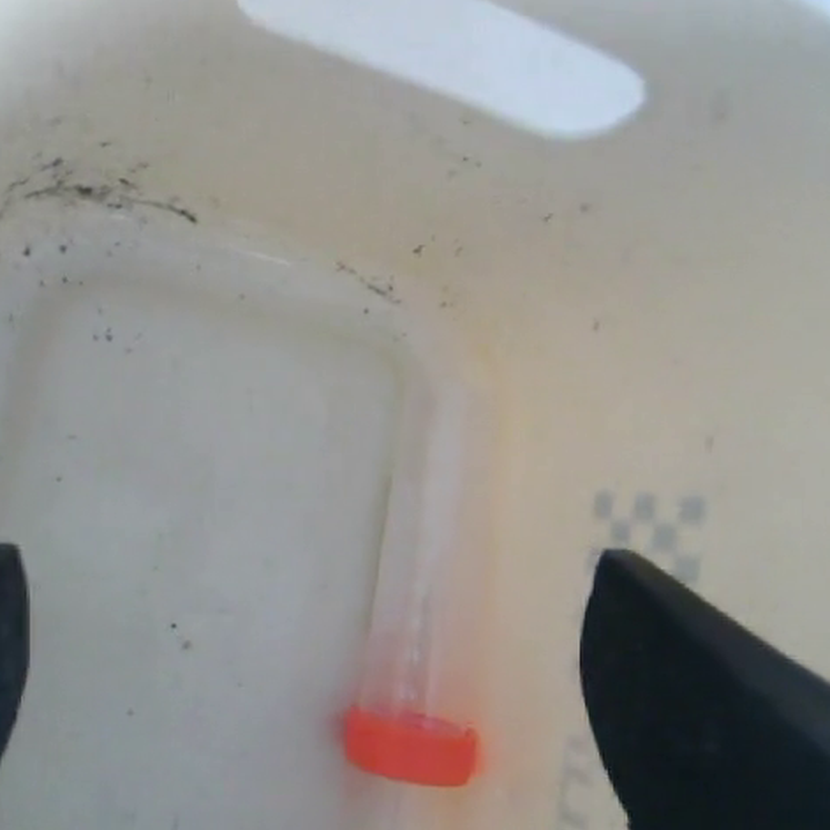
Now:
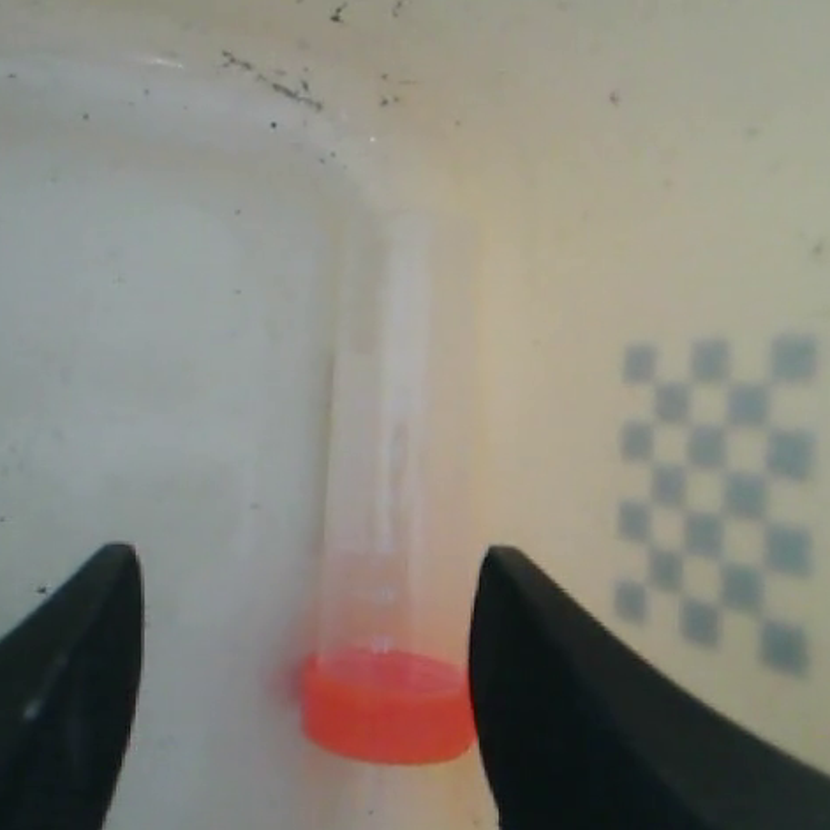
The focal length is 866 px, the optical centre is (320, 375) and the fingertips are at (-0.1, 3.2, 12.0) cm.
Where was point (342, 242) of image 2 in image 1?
[404, 396]
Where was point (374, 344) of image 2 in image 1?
[420, 474]
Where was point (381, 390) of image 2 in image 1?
[422, 509]
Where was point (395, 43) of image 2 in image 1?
[454, 270]
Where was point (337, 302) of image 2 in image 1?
[396, 440]
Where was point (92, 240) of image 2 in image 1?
[236, 379]
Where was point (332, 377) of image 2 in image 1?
[387, 496]
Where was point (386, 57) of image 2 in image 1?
[447, 278]
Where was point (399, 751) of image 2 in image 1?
[416, 774]
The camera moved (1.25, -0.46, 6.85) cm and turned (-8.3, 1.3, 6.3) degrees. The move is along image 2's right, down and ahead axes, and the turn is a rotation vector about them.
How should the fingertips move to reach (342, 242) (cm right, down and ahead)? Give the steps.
In image 1: (404, 396)
Lens distortion: small
Without the rotation = (404, 396) rotated by (8.3, -1.3, -6.3) degrees = (380, 262)
Shift in x = 380 - 342 = 38 px
Pixels from centre = 380 - 320 = 60 px
Depth = (focal length * move right - pixels from centre * move ahead) / shift = (866 * 1.25 - 60 * 6.85) / 38 = (1082.5 - 411) / 38 = 671.5 / 38 = 17.7 cm
Right of the camera = (x - centre x) * depth / focal length = (342 - 320) * 17.7 / 866 = 0.4 cm
Down from the camera = (y - centre y) * depth / focal length = (242 - 375) * 17.7 / 866 = -2.7 cm
From the fingertips = (right, down, depth) - fingertips = (0.4, -2.7, 17.7) - (-0.1, 3.2, 12.0) = (0.5, -5.9, 5.7) cm
Between the fingers? no
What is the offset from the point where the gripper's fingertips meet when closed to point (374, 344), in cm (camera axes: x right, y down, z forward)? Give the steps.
In image 1: (420, 474)
Lens distortion: small
Without the rotation = (420, 474) rotated by (8.3, -1.3, -6.3) degrees = (403, 338)
Shift in x = 403 - 374 = 29 px
Pixels from centre = 403 - 320 = 83 px
Depth = (focal length * move right - pixels from centre * move ahead) / shift = (866 * 1.25 - 83 * 6.85) / 29 = (1082.5 - 568.55) / 29 = 513.95 / 29 = 17.7 cm
Right of the camera = (x - centre x) * depth / focal length = (374 - 320) * 17.7 / 866 = 1.1 cm
Down from the camera = (y - centre y) * depth / focal length = (344 - 375) * 17.7 / 866 = -0.6 cm
From the fingertips = (right, down, depth) - fingertips = (1.1, -0.6, 17.7) - (-0.1, 3.2, 12.0) = (1.2, -3.8, 5.7) cm
Between the fingers? no
